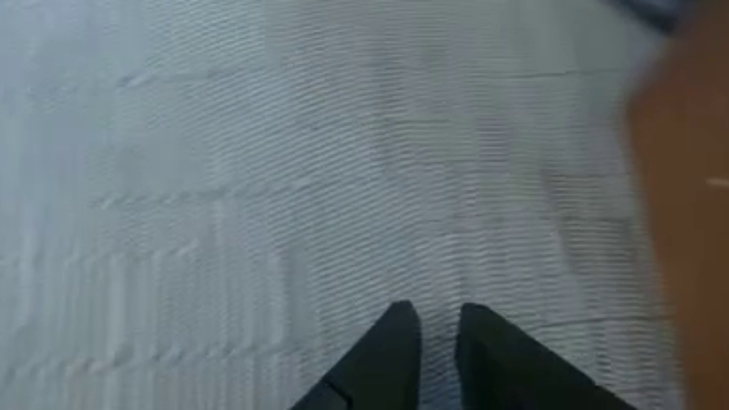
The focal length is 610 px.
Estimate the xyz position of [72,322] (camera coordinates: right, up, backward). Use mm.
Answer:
(-49, -20, -104)

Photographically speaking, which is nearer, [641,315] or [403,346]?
[403,346]

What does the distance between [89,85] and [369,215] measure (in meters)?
0.059

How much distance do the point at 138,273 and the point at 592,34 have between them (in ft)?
0.351

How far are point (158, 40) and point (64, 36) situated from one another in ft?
0.058

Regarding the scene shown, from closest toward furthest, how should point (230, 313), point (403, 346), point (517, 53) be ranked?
point (403, 346), point (230, 313), point (517, 53)

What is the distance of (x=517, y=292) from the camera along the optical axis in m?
0.110

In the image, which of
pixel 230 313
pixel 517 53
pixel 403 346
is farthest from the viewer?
pixel 517 53

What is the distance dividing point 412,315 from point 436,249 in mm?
17

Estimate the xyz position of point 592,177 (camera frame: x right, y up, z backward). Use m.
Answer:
(0.046, 0.005, -0.122)

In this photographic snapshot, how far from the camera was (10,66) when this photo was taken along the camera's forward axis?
12.0 centimetres

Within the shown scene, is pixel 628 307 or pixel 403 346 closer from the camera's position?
pixel 403 346

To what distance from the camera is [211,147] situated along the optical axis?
117mm

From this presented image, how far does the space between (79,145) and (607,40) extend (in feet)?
0.367

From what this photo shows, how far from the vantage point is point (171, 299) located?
10.7cm

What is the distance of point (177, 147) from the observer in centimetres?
11.6

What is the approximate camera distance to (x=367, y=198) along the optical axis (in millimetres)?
115

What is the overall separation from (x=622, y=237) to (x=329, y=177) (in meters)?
0.058

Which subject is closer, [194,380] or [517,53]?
[194,380]

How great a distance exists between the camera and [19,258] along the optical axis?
0.352 feet

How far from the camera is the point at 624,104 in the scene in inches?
5.06

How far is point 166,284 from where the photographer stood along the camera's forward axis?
108 millimetres

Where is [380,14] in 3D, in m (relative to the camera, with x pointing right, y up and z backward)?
(0.003, 0.039, -0.130)
